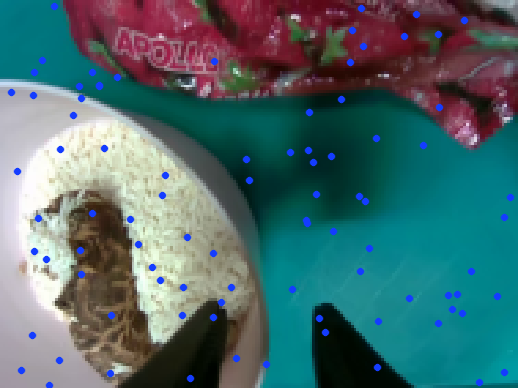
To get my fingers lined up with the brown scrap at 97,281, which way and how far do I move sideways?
58 mm left.
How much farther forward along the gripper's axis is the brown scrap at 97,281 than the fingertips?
Roughly 24 mm.
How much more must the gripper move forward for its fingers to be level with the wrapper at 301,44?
Roughly 21 mm.
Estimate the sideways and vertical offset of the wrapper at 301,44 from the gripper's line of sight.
8 mm right, 68 mm up.
